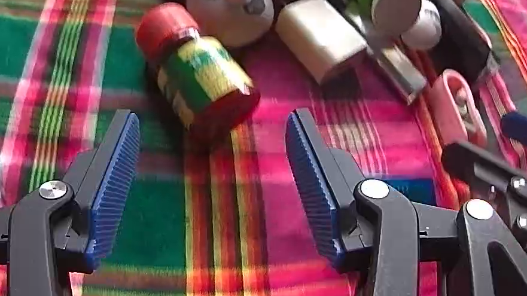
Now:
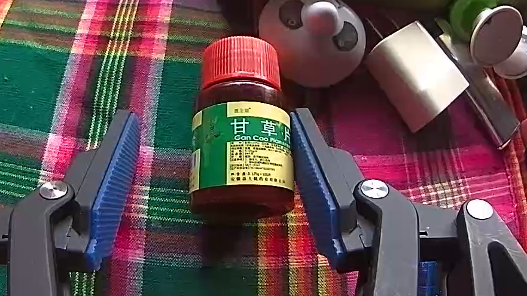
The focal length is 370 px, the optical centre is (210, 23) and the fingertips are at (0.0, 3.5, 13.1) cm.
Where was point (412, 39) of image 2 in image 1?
[312, 6]
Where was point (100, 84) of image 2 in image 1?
[61, 43]
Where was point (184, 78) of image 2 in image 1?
[127, 38]
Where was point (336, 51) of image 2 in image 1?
[246, 16]
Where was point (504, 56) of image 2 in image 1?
[407, 26]
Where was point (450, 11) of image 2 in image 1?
out of view
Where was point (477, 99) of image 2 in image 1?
[384, 63]
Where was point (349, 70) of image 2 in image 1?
[259, 33]
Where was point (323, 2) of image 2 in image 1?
out of view
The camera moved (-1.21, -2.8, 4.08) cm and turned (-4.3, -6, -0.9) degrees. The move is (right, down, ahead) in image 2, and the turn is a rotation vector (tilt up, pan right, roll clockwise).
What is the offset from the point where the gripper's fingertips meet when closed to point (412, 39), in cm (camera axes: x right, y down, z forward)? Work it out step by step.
Same point in image 1: (312, 6)
Lens distortion: significant, but it mostly cancels in the depth
With the camera's turn undone = (312, 6) rotated by (4.3, 6, 0.9) degrees = (356, -21)
Shift in y = -21 - 39 = -60 px
Pixels from centre = -21 - 23 = -44 px
Depth = (focal length · move down - pixels from centre · move ahead) / shift = (370 · (-2.8) - (-44) · 4.08) / (-60) = (-1036 - (-179.52)) / (-60) = -856.48 / (-60) = 14.3 cm
Right of the camera ≈ 8.7 cm
Down from the camera ≈ 0.7 cm
From the fingertips = (right, down, depth) - fingertips = (8.7, 0.7, 14.3) - (0.0, 3.5, 13.1) = (8.7, -2.8, 1.2) cm
If I closed now, would that point be between the fingertips? no
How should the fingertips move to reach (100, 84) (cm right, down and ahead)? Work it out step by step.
Same point in image 1: (61, 43)
Lens distortion: small
With the camera's turn undone = (61, 43) rotated by (4.3, 6, 0.9) degrees = (104, 13)
Shift in y = 13 - 84 = -71 px
Pixels from centre = 13 - 23 = -10 px
Depth = (focal length · move down - pixels from centre · move ahead) / shift = (370 · (-2.8) - (-10) · 4.08) / (-71) = (-1036 - (-40.8)) / (-71) = -995.2 / (-71) = 14.0 cm
Right of the camera ≈ -4.4 cm
Down from the camera ≈ 2.4 cm
From the fingertips = (right, down, depth) - fingertips = (-4.4, 2.4, 14.0) - (0.0, 3.5, 13.1) = (-4.4, -1.1, 0.9) cm
If I closed now, would that point be between the fingertips? maybe
